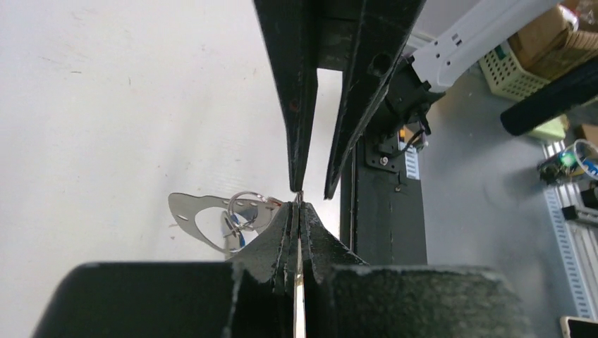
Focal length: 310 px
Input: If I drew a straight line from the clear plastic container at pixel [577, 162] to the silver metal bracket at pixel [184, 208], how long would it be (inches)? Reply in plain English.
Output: 29.8 in or so.
